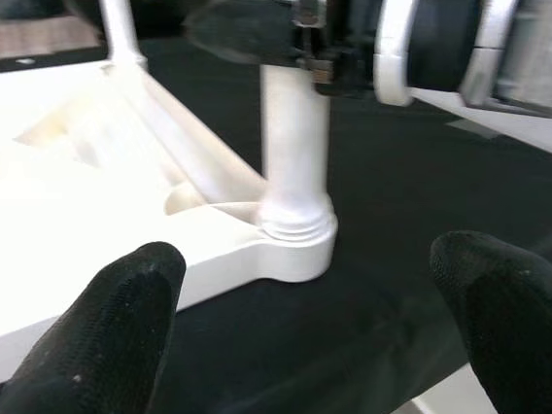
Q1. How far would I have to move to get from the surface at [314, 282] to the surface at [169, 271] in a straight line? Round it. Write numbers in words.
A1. nineteen centimetres

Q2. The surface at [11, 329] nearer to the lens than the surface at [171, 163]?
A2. yes

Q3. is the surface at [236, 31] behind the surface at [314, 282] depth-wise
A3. no

